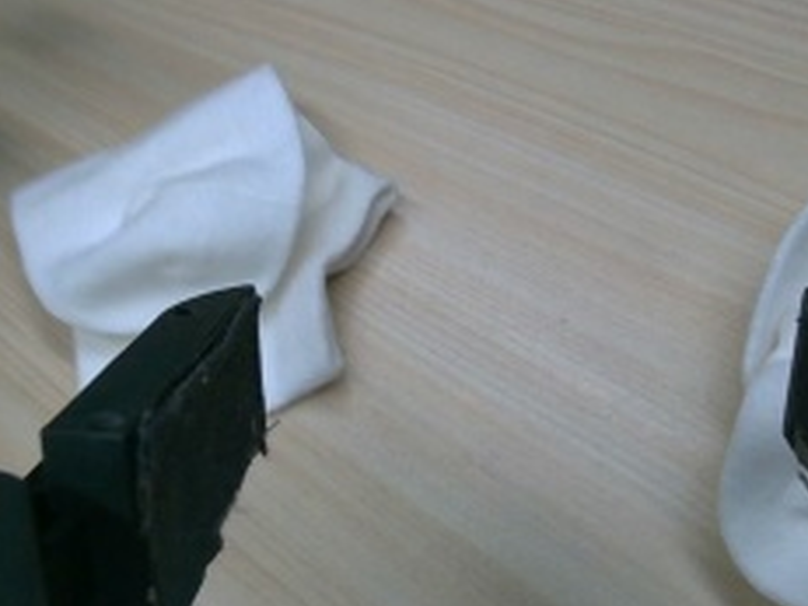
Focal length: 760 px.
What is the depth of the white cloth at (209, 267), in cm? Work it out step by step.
Real size ≈ 8.9 cm
Edges: (75, 335), (385, 180)
Size in pixels = √((385 - 75)² + (335 - 180)²) = 347 px
Depth = focal length · real size / size in pixels = 760 · 8.9 / 347 = 19.5 cm
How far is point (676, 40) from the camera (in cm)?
23.9
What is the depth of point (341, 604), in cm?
15.1
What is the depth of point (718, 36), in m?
0.24
